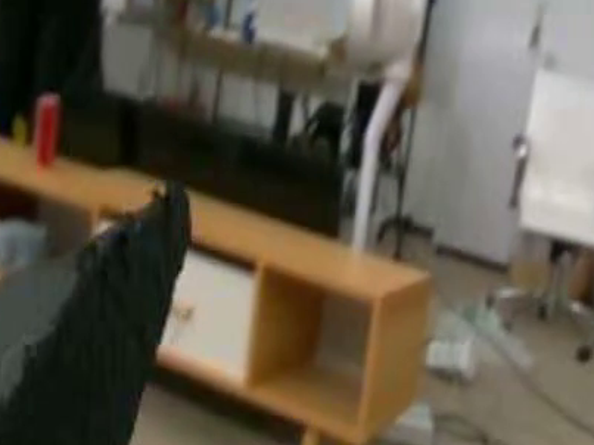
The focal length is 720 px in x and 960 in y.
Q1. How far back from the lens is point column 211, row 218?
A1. around 1.795 m

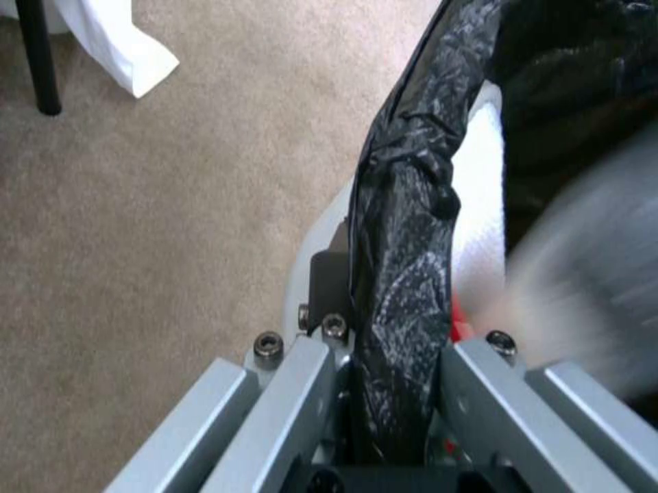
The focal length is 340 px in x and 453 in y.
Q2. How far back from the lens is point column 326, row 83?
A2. around 0.784 m

